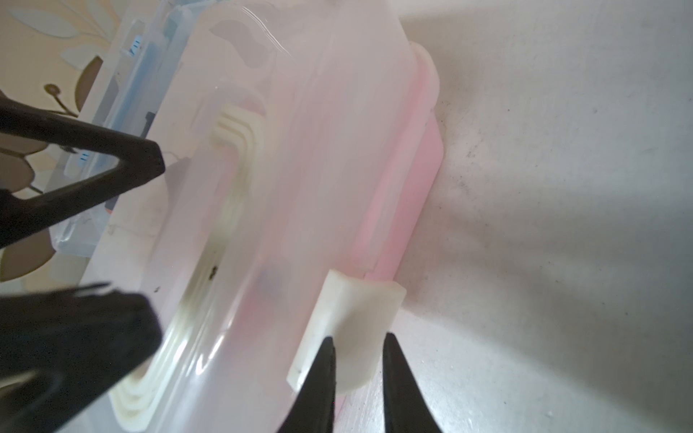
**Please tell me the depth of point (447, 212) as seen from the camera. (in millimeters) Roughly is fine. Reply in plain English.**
In camera coordinates, point (447, 212) has a depth of 171 mm.

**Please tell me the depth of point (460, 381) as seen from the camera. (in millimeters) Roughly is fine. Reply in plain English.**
In camera coordinates, point (460, 381) has a depth of 146 mm.

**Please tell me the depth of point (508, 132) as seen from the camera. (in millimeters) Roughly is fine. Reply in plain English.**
In camera coordinates, point (508, 132) has a depth of 164 mm.

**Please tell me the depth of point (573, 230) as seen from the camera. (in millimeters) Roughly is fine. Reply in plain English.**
In camera coordinates, point (573, 230) has a depth of 136 mm.

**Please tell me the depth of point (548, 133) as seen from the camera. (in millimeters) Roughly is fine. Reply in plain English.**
In camera coordinates, point (548, 133) has a depth of 153 mm.

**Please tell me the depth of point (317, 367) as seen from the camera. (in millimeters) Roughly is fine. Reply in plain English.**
In camera coordinates, point (317, 367) has a depth of 77 mm.

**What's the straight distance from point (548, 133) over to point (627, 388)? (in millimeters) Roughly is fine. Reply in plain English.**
The vector from point (548, 133) to point (627, 388) has a length of 130 mm.

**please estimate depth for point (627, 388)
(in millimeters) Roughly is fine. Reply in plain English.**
The camera sees point (627, 388) at a depth of 114 mm.

